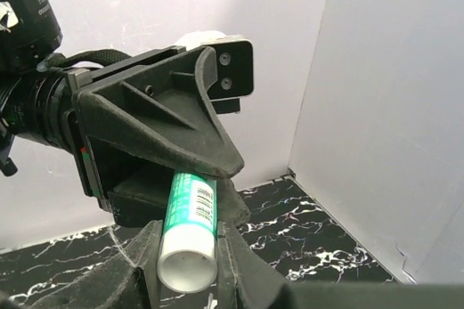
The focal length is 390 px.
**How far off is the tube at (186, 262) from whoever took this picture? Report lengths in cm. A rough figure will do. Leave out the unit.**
12

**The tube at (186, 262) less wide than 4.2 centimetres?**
Yep

